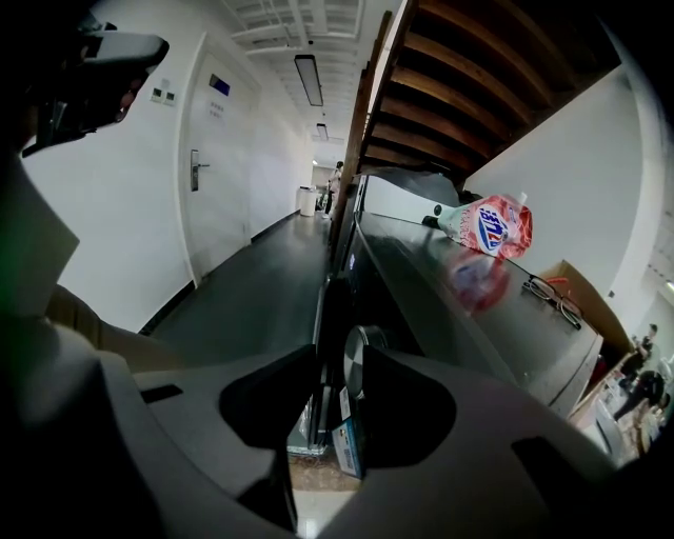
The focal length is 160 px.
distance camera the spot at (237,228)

1785 mm

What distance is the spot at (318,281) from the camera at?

1655 mm

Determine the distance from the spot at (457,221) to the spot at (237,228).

2163 mm

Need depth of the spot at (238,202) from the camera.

1679 mm

